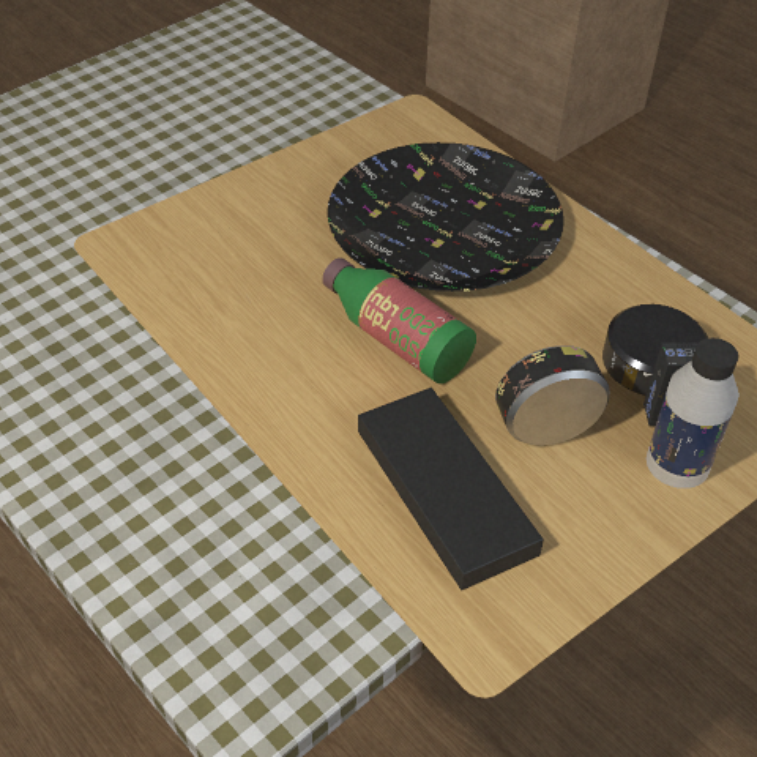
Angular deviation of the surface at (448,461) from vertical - 90 deg
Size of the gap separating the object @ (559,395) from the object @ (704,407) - 40 millimetres
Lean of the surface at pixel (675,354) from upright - 89 deg
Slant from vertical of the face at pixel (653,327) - 90 deg
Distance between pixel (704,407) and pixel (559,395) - 107 millimetres
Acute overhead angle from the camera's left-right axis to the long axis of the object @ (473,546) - 63 deg
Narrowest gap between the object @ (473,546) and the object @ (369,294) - 11 millimetres
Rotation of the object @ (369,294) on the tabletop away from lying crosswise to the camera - 45 deg
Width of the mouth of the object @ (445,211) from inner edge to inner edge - 222 millimetres
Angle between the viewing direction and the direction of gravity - 43 deg
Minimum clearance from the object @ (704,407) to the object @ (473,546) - 122 millimetres
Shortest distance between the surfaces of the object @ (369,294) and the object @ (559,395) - 57 millimetres
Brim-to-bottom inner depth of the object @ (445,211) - 20 millimetres
